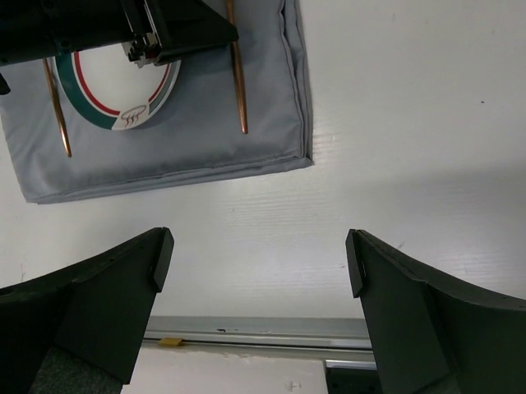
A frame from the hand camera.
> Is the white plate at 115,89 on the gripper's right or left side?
left
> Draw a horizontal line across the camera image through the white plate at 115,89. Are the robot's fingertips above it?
no
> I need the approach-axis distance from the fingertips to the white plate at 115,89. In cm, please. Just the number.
28
